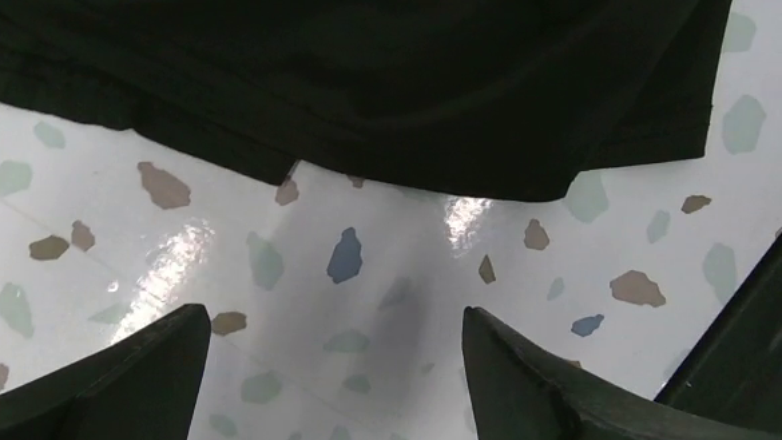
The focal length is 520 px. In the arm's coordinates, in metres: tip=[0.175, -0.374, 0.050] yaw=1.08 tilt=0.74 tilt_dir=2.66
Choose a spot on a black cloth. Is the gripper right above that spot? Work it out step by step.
Black cloth: at (495, 52)
Going straight down, the gripper lands at: (338, 292)
Offset right in the picture ≈ 0.050 m
Offset up in the picture ≈ 0.080 m
Picture right, in the arm's axes = (cos(yaw), sin(yaw)) = (cos(1.08), sin(1.08)) = (0.471, 0.882)
Picture up, in the arm's axes = (-sin(yaw), cos(yaw)) = (-0.882, 0.471)
Move = offset right × picture right + offset up × picture up = 0.050 × (0.471, 0.882) + 0.080 × (-0.882, 0.471) = (-0.047, 0.082) m
Target = tip + move = (0.175, -0.374) + (-0.047, 0.082) = (0.128, -0.292) m
Distance to move = √((-0.047)² + 0.082²) = 0.095 m
Lined up (within 0.02 m)? 0.095 ≥ 0.02, so no
